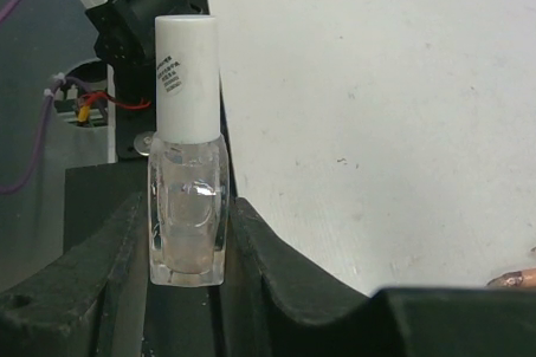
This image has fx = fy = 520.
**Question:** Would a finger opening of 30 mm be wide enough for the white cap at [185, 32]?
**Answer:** Yes

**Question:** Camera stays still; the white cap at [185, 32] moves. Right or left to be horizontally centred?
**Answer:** Right

